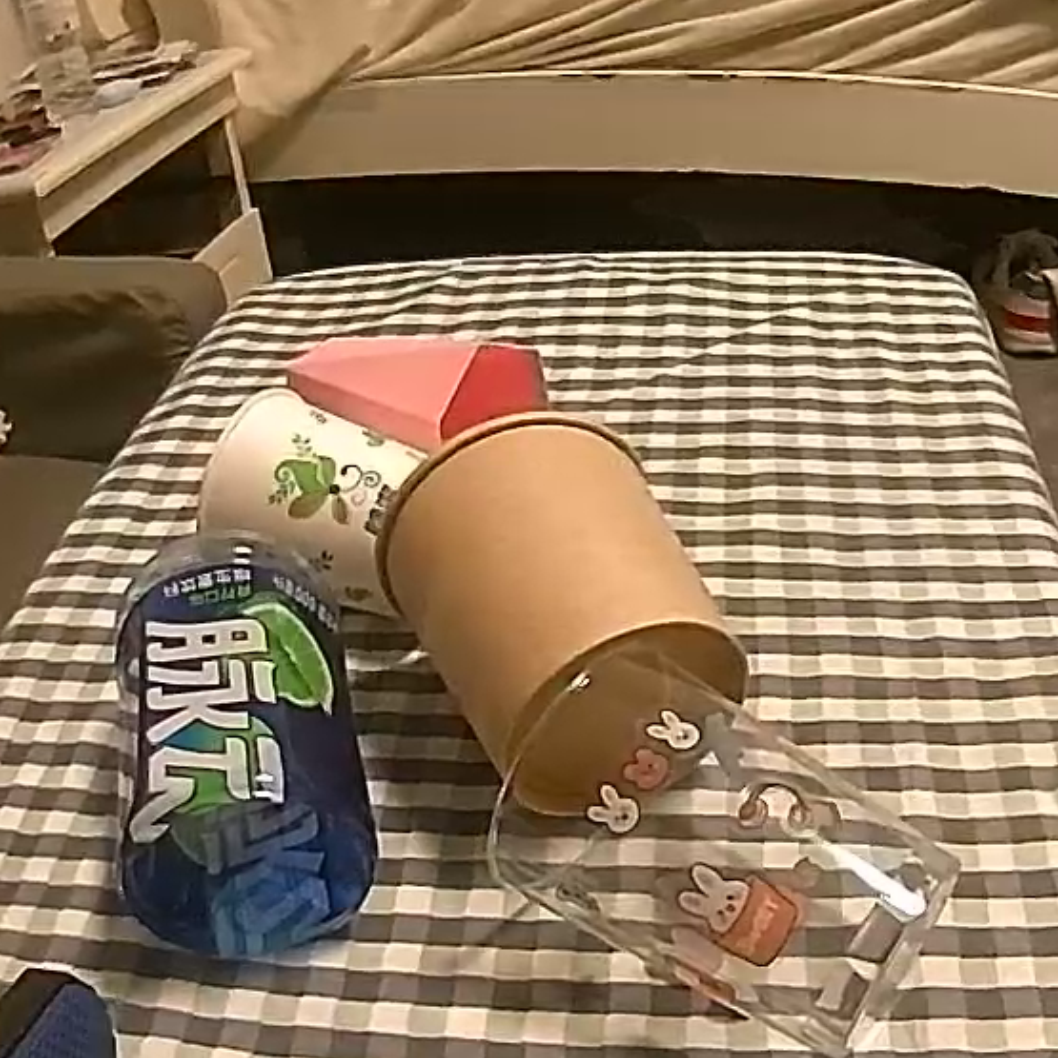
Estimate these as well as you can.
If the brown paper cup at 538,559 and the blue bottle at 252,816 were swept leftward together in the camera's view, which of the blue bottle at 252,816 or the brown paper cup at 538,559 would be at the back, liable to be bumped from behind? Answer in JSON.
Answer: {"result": "the brown paper cup"}
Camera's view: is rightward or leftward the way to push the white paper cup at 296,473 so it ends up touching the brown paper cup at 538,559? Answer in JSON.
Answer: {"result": "rightward"}
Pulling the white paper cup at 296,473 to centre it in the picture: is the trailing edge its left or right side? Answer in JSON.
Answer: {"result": "left"}
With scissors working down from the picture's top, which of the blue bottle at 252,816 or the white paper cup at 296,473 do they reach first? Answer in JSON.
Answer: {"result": "the white paper cup"}
